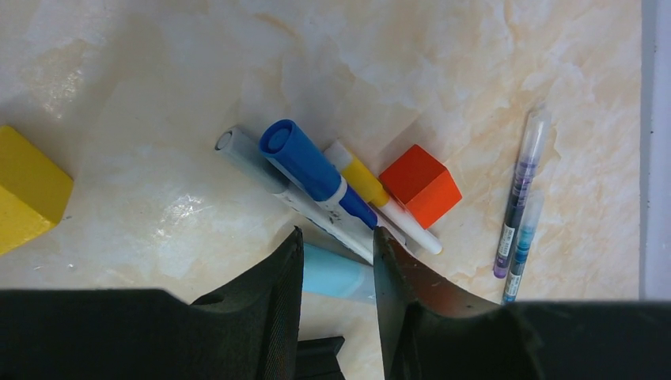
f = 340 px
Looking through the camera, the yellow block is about 3.8 inches away.
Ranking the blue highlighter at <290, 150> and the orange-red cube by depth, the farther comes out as the orange-red cube.
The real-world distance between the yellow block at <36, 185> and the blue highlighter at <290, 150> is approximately 2.9 inches.
